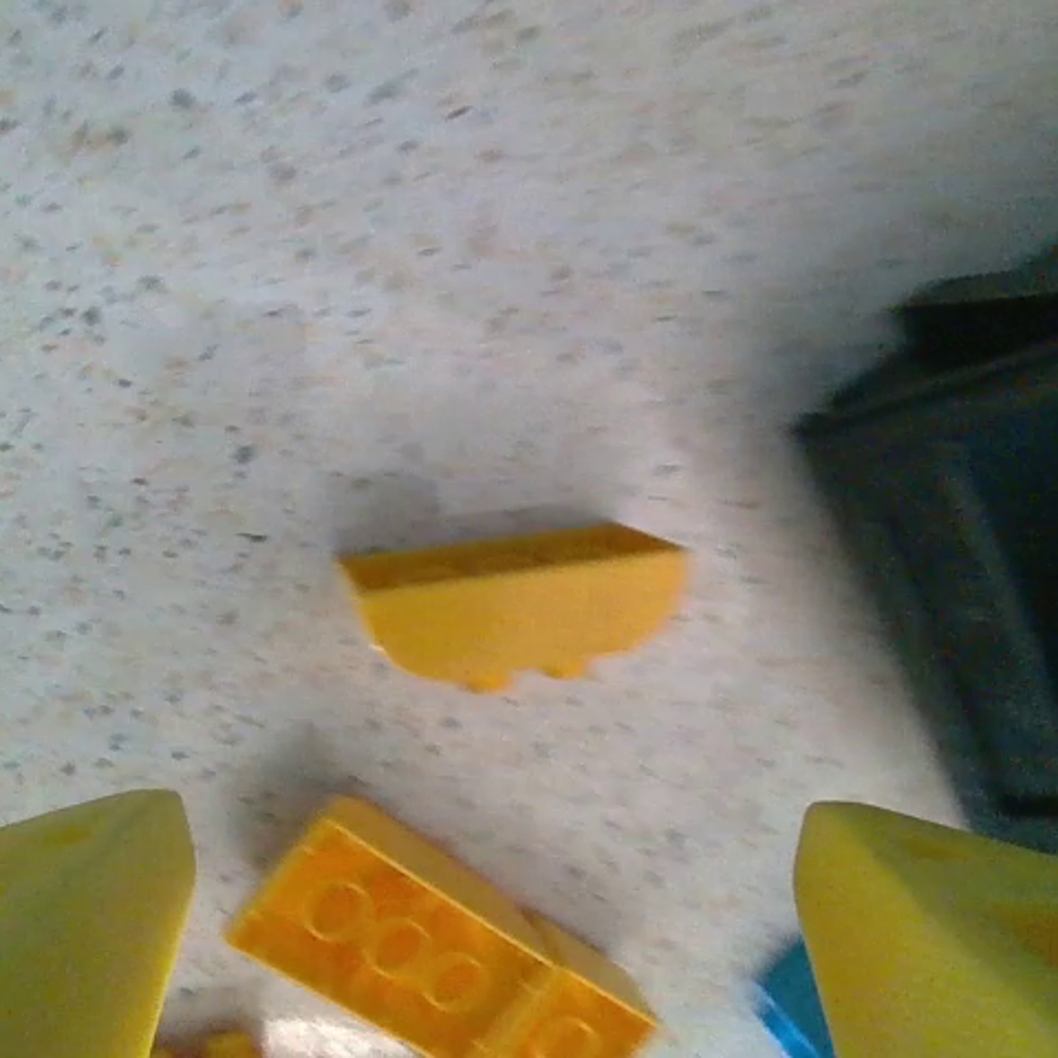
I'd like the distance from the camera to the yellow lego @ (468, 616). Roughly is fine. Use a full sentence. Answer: The distance between the lens and the yellow lego @ (468, 616) is 16cm.
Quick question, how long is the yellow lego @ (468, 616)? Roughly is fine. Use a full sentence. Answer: Measured end to end, the yellow lego @ (468, 616) is approximately 6cm.
